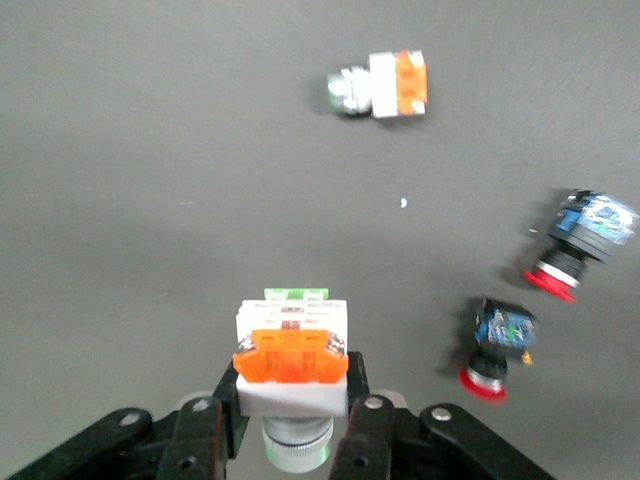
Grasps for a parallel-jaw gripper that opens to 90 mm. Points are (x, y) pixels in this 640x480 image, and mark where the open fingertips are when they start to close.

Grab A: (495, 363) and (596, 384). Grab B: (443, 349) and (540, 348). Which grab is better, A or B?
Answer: B

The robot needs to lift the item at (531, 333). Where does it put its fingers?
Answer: [[457, 335], [529, 352]]

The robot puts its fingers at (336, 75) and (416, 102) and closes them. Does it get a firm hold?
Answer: No

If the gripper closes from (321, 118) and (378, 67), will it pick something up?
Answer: No

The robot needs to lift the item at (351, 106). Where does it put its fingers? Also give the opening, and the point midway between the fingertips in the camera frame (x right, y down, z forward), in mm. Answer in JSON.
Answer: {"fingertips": [[374, 44], [376, 131]], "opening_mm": 57, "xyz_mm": [36, -107, 266]}

